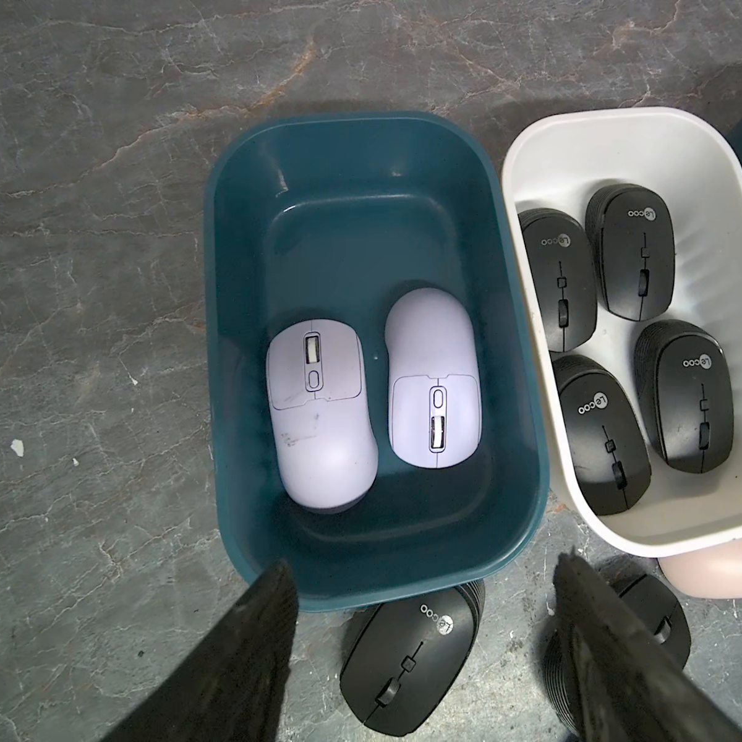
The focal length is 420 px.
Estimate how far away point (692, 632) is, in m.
0.27
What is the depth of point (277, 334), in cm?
25.8
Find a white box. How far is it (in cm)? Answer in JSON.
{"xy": [653, 148], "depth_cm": 29.3}
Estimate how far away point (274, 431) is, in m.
0.24
